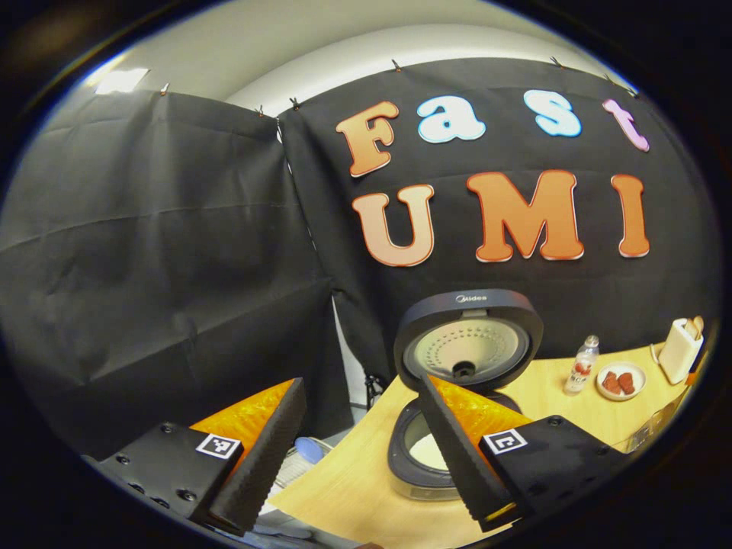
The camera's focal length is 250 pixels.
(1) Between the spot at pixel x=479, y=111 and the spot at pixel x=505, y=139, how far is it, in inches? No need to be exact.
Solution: 6
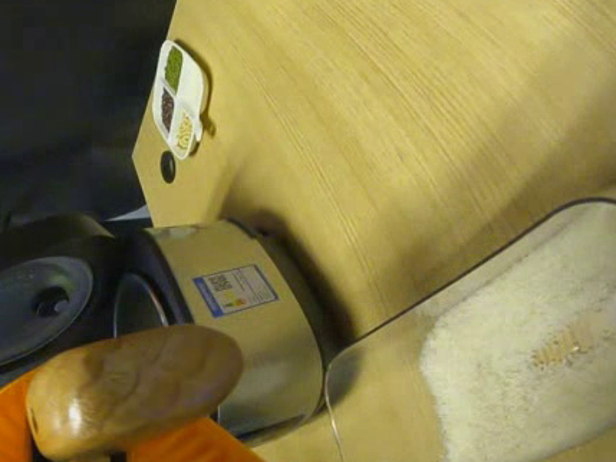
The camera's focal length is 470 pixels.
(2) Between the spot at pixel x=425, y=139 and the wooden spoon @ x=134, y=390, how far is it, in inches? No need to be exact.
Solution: 12
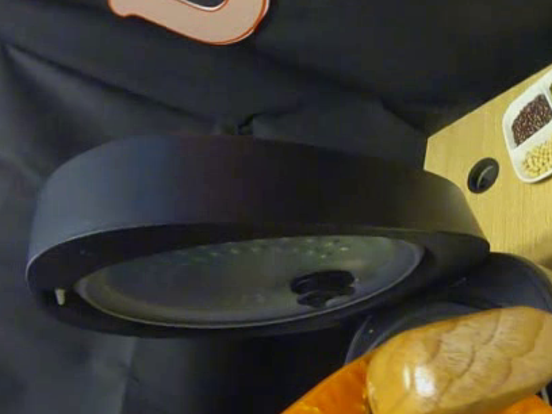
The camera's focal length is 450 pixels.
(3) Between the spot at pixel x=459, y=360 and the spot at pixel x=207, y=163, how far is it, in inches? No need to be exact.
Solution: 4
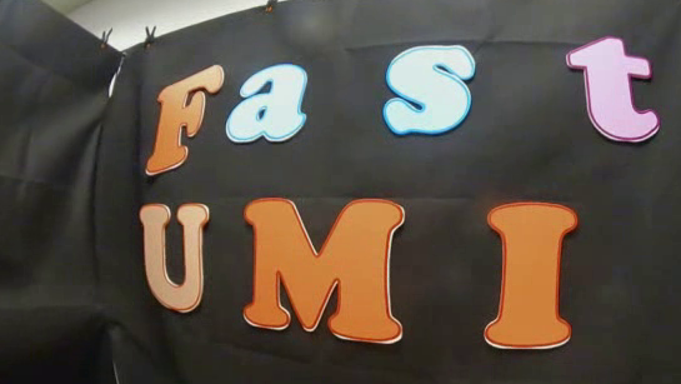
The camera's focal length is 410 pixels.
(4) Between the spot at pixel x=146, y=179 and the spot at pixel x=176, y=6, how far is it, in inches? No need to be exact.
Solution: 36
